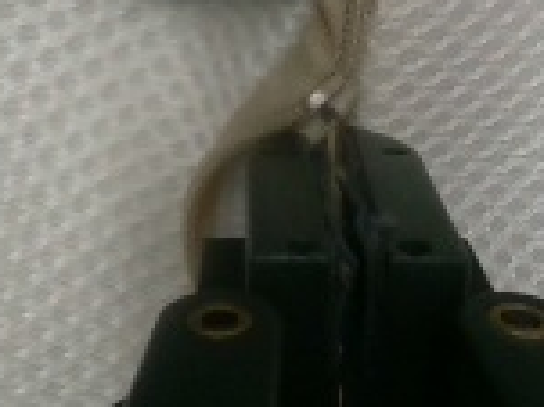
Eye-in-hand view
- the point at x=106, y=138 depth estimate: 10.5 cm.
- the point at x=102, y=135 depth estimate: 10.5 cm.
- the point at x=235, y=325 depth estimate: 7.0 cm.
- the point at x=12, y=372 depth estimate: 10.4 cm.
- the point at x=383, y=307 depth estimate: 7.3 cm.
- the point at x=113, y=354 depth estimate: 10.7 cm.
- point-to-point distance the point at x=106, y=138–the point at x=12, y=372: 3.4 cm.
